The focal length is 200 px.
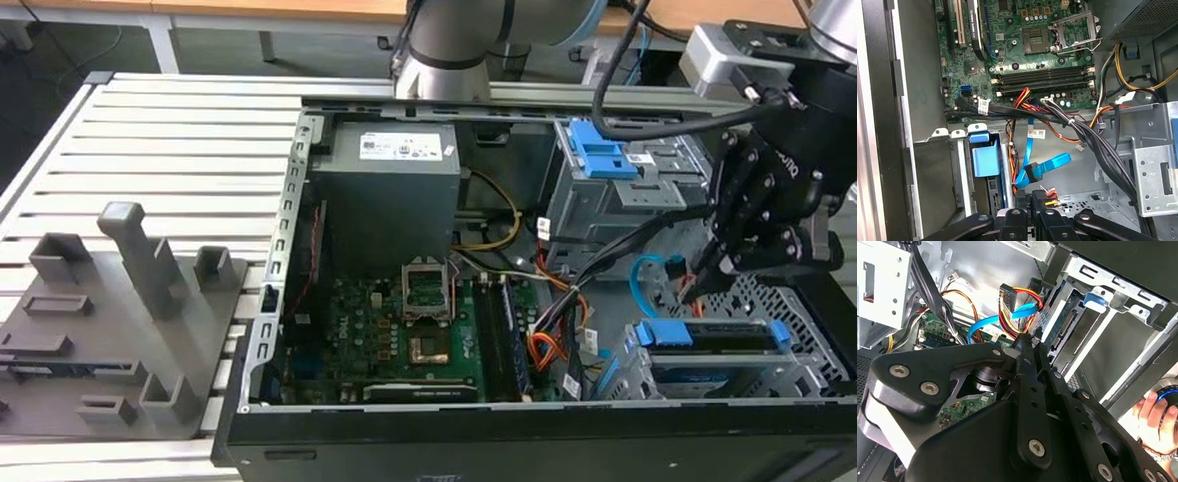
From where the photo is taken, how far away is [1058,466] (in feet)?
0.22

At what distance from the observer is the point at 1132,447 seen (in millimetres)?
89

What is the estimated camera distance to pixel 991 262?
281 mm

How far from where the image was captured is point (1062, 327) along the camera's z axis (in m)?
0.17

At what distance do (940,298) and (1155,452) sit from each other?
0.52m

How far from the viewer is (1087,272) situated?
0.13 m

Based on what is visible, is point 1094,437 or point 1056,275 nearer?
point 1094,437

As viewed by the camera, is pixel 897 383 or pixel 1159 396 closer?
pixel 897 383

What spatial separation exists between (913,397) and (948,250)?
211 mm

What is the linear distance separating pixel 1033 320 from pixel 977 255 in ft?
0.41

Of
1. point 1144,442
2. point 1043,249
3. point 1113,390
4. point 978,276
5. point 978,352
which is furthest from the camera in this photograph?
point 1144,442

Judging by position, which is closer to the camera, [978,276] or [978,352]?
[978,352]

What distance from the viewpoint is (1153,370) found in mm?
168

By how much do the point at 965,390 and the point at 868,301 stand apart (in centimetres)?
11.3

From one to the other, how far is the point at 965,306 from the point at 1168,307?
25.2 centimetres

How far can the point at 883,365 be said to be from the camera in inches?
2.69

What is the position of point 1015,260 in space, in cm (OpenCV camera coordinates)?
(-0.3, -14.0, 28.0)

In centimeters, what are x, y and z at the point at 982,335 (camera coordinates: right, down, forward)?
(-4.9, -3.6, 28.5)

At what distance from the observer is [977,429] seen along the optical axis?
6.8 centimetres

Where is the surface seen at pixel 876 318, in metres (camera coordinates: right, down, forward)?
(-0.111, -0.034, 0.156)

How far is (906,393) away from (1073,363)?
0.15 metres

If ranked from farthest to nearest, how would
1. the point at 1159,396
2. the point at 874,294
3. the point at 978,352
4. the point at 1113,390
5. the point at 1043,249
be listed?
the point at 1159,396 > the point at 1113,390 > the point at 874,294 > the point at 1043,249 > the point at 978,352

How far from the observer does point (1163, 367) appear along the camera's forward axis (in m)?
0.17
